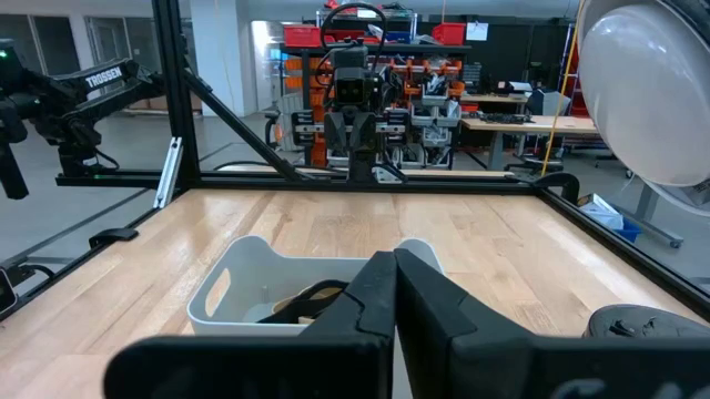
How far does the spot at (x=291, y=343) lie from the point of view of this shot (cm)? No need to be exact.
3
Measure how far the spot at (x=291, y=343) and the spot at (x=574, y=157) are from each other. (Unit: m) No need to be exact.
4.65
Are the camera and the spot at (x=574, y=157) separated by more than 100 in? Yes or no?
yes
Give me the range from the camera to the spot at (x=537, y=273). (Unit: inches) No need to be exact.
18
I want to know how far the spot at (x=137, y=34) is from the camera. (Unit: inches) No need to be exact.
181
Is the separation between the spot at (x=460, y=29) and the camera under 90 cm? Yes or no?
no
